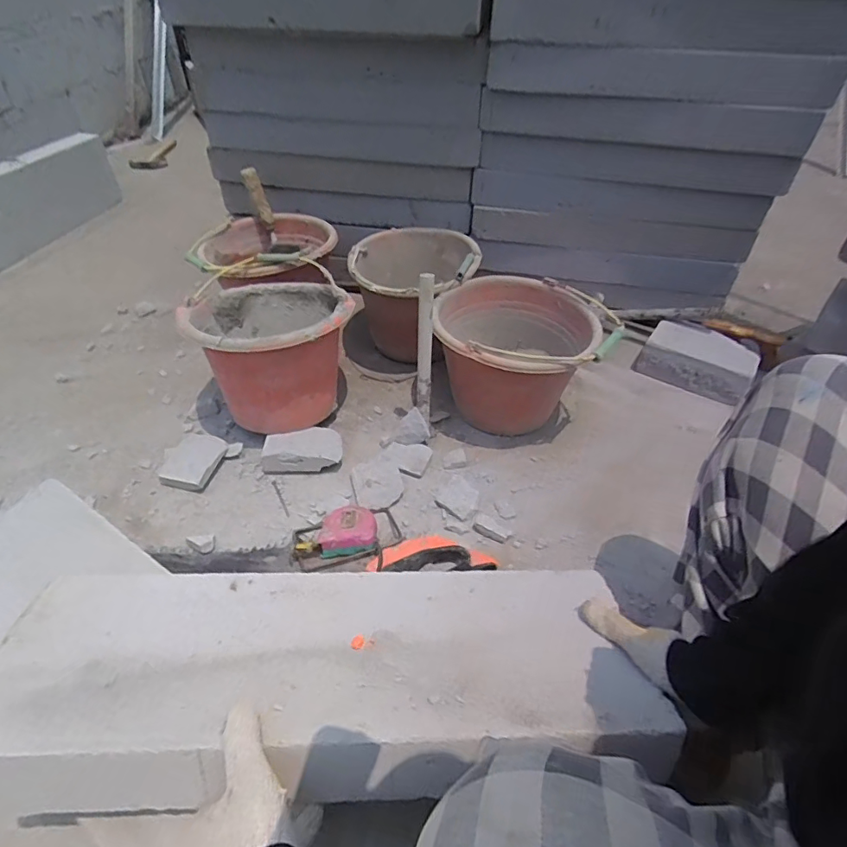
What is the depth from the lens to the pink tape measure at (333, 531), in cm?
76.3
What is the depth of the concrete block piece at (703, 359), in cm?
104.1
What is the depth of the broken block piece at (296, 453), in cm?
89.5
